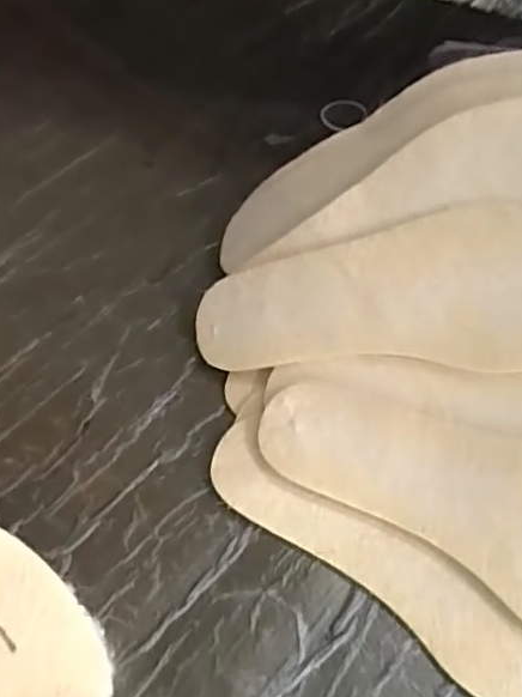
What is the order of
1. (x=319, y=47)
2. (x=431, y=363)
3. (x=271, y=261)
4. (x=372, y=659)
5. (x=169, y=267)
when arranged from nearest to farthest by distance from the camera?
1. (x=372, y=659)
2. (x=431, y=363)
3. (x=271, y=261)
4. (x=169, y=267)
5. (x=319, y=47)

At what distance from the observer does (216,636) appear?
35.3 centimetres

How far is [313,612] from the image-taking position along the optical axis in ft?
1.184

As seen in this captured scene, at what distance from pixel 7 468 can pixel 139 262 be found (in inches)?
7.24

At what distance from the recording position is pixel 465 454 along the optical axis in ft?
1.238

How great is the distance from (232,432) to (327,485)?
0.069 meters

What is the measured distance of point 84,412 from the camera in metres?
0.441

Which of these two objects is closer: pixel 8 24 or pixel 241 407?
pixel 241 407

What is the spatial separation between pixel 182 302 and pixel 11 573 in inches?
8.76

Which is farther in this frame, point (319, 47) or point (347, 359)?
point (319, 47)

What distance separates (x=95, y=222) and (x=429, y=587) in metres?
0.375

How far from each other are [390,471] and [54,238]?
1.058 feet

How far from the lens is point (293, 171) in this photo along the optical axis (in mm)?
488

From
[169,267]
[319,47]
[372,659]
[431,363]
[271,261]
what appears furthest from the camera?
[319,47]

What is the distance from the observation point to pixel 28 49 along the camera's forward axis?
27.61 inches

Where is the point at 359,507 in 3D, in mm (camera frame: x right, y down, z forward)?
(57, 92, 378)

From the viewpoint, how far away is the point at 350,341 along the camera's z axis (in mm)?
415

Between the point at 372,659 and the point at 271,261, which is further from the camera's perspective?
the point at 271,261

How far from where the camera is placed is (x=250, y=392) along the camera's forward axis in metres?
0.438

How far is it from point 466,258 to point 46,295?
0.296 meters

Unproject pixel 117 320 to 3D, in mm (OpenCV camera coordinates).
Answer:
(-102, -18, 487)

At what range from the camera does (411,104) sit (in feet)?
1.475

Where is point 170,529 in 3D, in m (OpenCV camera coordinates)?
(-0.053, 0.108, 0.390)
